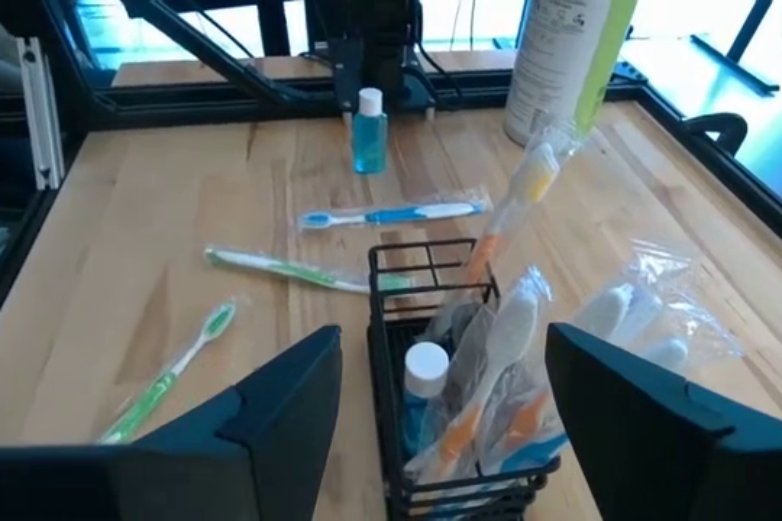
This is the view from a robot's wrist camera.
Suppose we store range-from-camera for the small blue bottle near column 371, row 120 and the white cap near column 425, row 356. Which gets the minimum of the two ranges, the small blue bottle near column 371, row 120 or the white cap near column 425, row 356? -> the white cap
Would the white cap near column 425, row 356 need a longer hook than the small blue bottle near column 371, row 120 to pull it in to the camera? -> no
